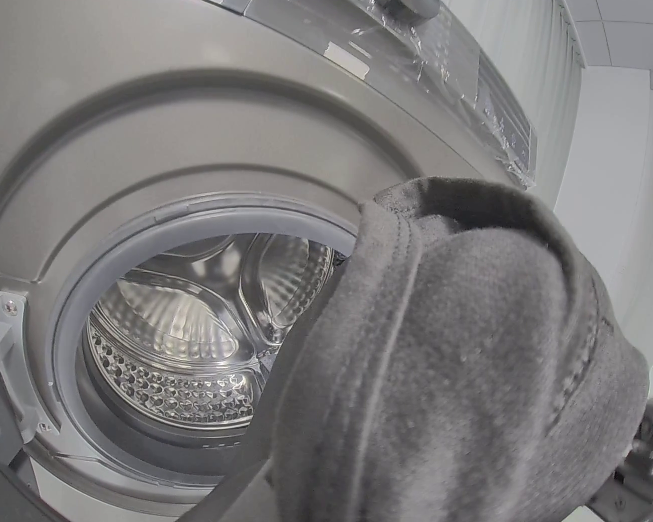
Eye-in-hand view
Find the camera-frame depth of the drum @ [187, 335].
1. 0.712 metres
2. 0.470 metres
2. 0.470 metres
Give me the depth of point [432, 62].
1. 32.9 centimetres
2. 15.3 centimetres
2. 15.3 centimetres
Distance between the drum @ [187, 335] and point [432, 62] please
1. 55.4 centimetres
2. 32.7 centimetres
1. 55.4 centimetres
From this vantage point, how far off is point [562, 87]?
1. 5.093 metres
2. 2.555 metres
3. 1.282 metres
3. 1.282 metres
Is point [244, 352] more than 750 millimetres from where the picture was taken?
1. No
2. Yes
1. No
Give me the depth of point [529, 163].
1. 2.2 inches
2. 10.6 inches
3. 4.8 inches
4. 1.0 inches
2. 10.6 inches
